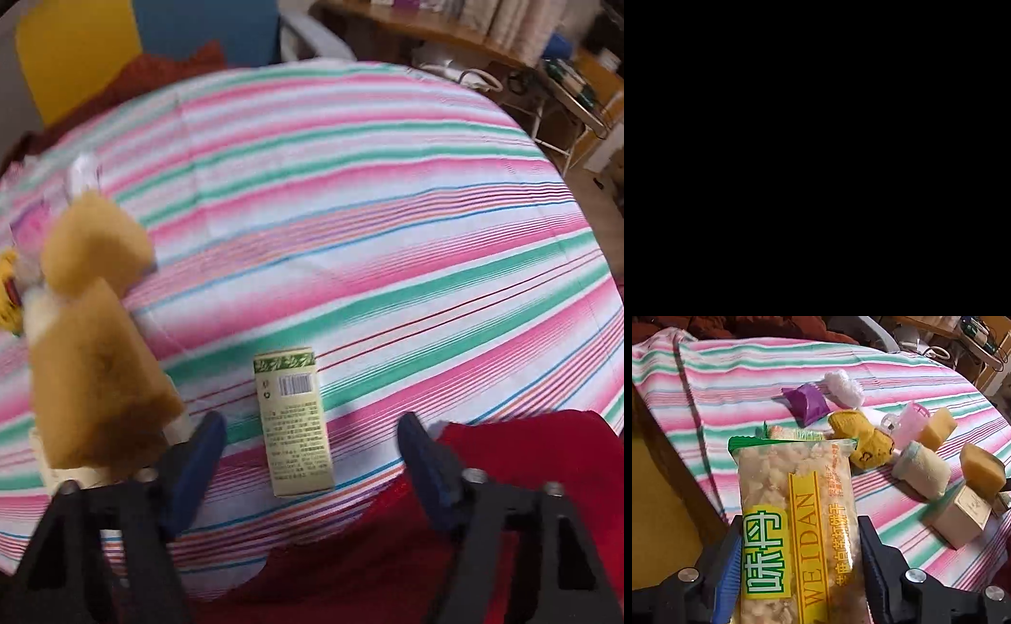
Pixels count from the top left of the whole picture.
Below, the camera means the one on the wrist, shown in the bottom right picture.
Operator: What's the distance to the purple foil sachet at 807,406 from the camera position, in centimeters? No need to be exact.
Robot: Roughly 35 centimeters from the viewpoint.
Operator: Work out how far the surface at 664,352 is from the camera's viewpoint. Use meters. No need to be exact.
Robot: Somewhere near 0.34 meters.
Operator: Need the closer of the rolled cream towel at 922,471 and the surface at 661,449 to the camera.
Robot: It's the surface at 661,449.
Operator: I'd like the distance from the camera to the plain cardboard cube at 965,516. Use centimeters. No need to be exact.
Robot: 29 centimeters, roughly.
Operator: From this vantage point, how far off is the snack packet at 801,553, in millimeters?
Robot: I'd estimate 98 millimeters.
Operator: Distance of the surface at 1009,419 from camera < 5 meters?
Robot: yes
